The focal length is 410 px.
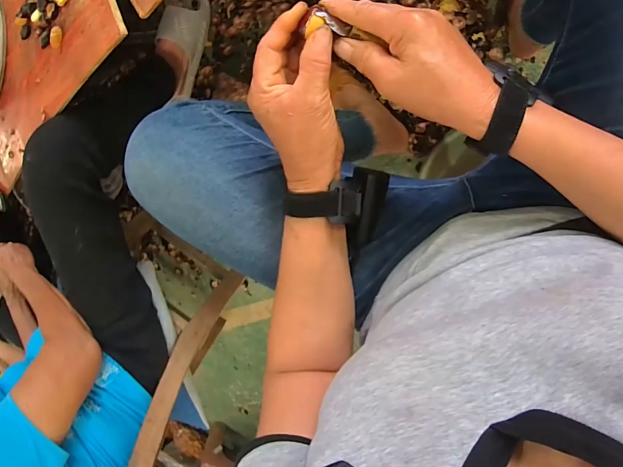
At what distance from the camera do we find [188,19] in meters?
0.712

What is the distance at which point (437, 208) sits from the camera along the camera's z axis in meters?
0.408

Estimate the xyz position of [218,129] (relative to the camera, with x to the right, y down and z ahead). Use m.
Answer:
(-0.099, -0.103, 0.404)

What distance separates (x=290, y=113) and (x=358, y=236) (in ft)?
0.478

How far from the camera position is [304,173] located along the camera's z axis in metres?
0.320

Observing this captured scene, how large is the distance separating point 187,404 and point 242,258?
50.2 centimetres

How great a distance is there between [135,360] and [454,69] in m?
0.650

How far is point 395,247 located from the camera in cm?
41.4

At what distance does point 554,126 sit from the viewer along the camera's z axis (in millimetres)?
234

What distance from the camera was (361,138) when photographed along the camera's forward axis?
0.615 meters

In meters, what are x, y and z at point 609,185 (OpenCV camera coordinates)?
(0.211, -0.029, 0.234)

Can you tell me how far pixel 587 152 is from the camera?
232 millimetres

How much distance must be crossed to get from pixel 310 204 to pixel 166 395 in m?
0.508

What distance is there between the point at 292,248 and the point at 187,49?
597 mm

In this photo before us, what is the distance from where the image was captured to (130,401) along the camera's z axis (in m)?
0.601

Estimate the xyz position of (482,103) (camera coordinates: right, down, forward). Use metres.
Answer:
(0.111, -0.086, 0.243)

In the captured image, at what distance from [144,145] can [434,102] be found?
0.292 meters

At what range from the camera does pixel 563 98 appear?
28.6cm
